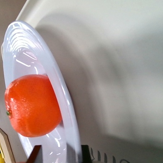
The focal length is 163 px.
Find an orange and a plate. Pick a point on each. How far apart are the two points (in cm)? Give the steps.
Orange: at (33, 106), depth: about 16.1 cm
Plate: at (21, 55), depth: about 21.7 cm
Offset across the image: about 7.0 cm
Depth offset = 21.7 - 16.1 = 5.6 cm
Distance = sqrt(offset across the image^2 + depth offset^2) = sqrt(7.0^2 + 5.6^2) = 9.0 cm
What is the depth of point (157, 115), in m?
0.106
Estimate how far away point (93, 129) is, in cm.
16.9
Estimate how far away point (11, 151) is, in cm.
73.7
